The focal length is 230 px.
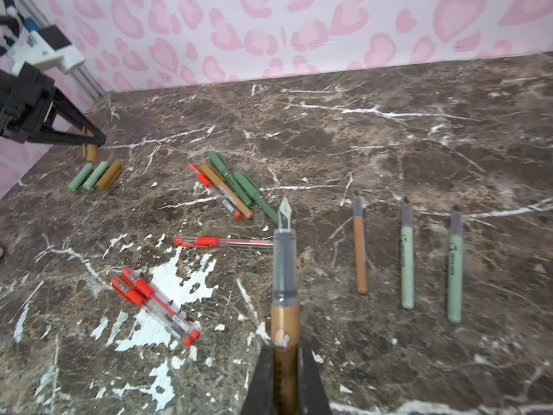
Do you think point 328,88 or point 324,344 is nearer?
point 324,344

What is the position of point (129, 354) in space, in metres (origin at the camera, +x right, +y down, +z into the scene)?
(-0.164, 0.154, 0.264)

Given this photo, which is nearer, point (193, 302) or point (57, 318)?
point (193, 302)

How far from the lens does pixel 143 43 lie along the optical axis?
1.871 ft

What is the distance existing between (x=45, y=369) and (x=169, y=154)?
326 mm

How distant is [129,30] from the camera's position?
21.75 inches

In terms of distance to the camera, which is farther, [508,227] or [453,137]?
[453,137]

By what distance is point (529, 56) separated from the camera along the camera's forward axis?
368 mm

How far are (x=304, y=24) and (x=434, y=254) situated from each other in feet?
1.469

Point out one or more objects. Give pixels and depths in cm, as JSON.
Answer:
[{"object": "fragile-nibbed fountain pen", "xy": [284, 265], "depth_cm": 9.6}]

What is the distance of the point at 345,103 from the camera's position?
412 mm

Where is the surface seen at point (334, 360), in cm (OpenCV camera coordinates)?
(5.5, 13.4, 21.7)

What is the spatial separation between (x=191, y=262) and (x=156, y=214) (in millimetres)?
114

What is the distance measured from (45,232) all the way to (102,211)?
0.105 m

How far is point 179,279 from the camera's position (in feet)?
0.986

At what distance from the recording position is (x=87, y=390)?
0.255 metres

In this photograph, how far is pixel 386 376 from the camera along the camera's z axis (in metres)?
0.202

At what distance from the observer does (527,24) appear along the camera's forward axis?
37.2 centimetres
